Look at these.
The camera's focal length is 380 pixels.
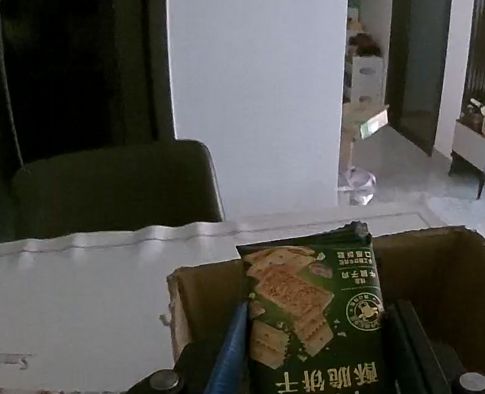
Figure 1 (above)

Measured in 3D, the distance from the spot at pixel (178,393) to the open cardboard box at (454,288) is two hundred ninety-two millimetres.
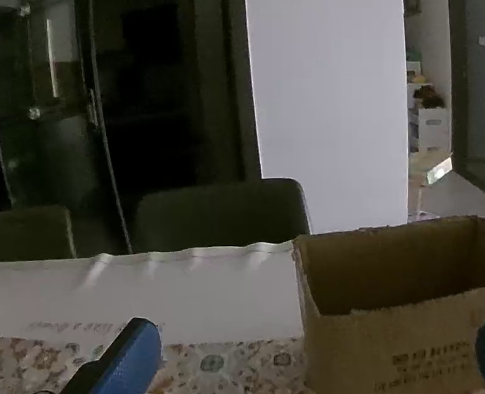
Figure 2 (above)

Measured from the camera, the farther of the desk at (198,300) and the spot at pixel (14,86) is the spot at pixel (14,86).
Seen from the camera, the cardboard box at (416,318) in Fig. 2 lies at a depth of two hundred eighty millimetres.
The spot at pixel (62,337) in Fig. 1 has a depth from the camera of three hundred ninety-five millimetres.
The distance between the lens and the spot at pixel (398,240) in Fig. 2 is four hundred twelve millimetres.
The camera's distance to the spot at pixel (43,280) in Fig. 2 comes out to seven hundred forty-seven millimetres.
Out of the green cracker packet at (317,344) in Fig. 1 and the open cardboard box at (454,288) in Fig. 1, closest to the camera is the green cracker packet.
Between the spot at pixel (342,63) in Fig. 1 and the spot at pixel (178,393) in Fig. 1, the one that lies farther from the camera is the spot at pixel (342,63) in Fig. 1.
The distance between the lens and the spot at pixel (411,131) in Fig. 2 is three thousand four hundred ninety-seven millimetres.
